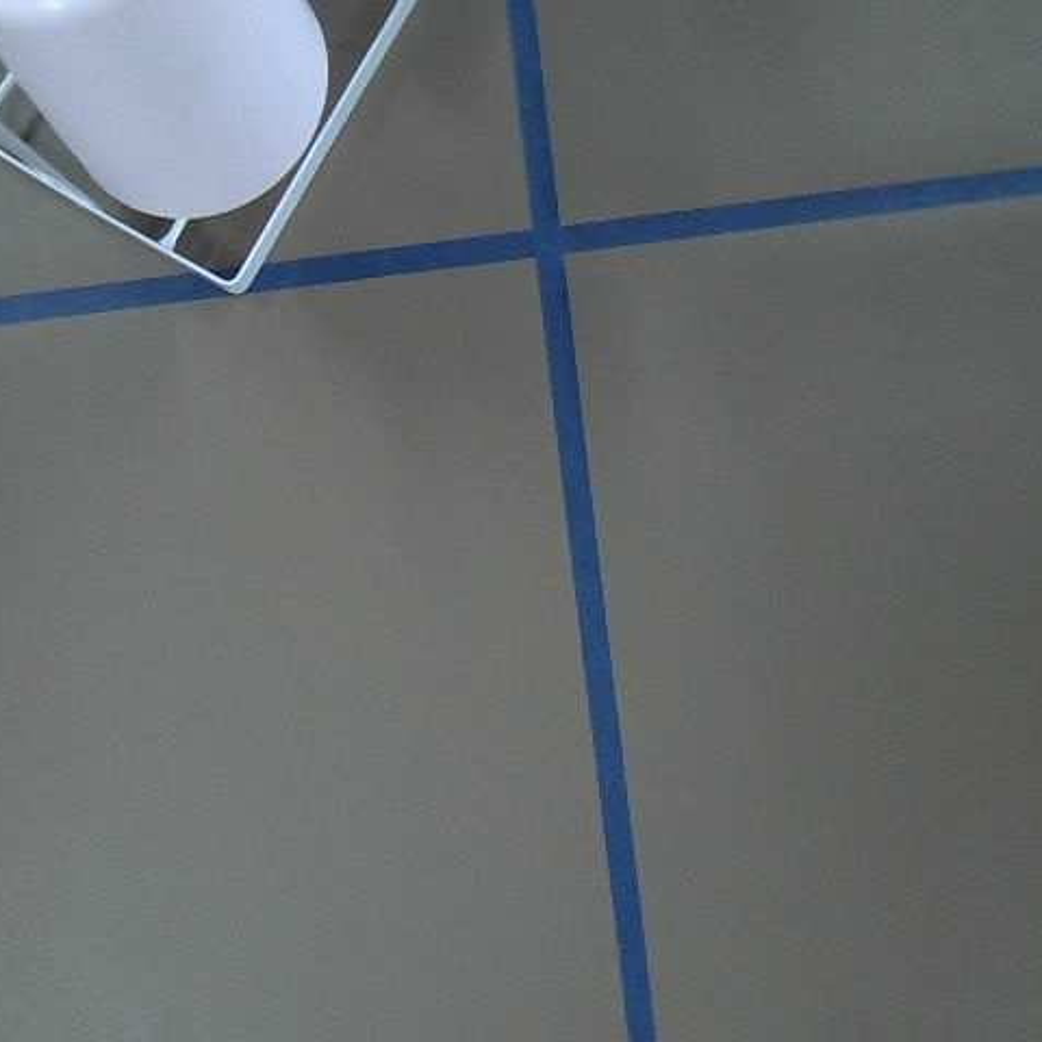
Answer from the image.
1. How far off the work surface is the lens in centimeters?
36.1
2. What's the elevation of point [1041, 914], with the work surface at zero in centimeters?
0.0
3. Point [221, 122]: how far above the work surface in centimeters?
11.9
